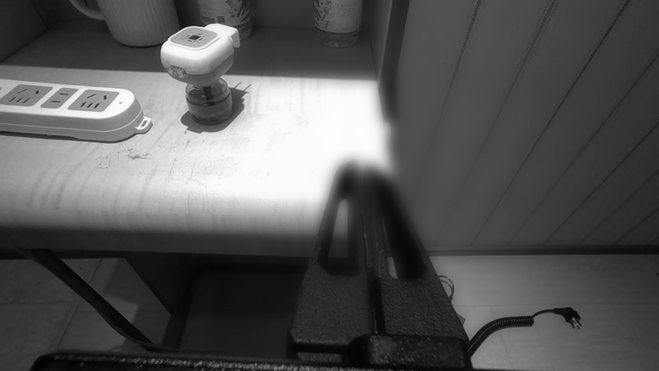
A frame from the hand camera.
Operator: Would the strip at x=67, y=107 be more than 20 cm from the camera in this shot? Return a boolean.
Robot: true
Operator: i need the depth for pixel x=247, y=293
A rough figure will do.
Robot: ~99 cm
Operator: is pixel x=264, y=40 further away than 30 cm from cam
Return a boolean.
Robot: true
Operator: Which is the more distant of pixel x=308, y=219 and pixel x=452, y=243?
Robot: pixel x=452, y=243
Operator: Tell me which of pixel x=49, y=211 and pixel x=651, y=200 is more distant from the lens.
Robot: pixel x=651, y=200
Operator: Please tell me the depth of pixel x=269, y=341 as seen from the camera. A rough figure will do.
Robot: ~91 cm
